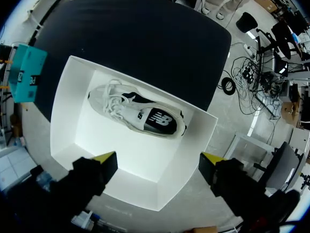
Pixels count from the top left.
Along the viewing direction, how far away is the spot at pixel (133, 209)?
135.9 centimetres

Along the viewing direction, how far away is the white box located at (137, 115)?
24.4 centimetres

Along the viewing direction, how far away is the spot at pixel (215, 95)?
107.2 centimetres

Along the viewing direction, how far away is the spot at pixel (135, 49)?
32.2 centimetres

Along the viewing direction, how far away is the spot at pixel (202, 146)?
22.7 centimetres

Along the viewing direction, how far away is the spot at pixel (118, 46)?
32.1 centimetres

